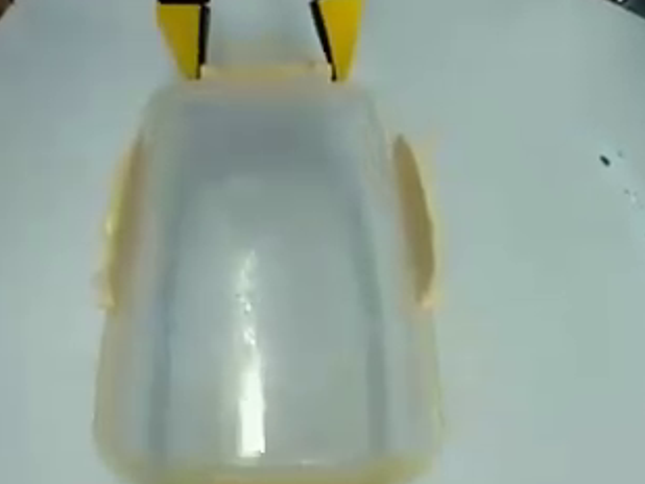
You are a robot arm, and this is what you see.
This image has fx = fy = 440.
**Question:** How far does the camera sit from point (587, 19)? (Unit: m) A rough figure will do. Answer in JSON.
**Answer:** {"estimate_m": 0.53}

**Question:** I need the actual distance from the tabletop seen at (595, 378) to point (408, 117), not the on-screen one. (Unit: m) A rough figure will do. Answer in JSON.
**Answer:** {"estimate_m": 0.21}

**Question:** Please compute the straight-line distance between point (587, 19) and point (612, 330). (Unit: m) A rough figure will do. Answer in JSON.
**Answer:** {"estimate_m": 0.56}

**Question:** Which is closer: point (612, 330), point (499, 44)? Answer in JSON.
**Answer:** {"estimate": "point (612, 330)"}

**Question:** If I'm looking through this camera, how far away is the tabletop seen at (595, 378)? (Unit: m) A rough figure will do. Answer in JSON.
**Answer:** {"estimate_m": 0.22}

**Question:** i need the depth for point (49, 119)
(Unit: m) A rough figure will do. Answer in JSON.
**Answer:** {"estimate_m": 0.27}

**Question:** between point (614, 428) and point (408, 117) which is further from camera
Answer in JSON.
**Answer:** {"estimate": "point (408, 117)"}

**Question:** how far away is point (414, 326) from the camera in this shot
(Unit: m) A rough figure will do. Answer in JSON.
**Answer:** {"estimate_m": 0.22}

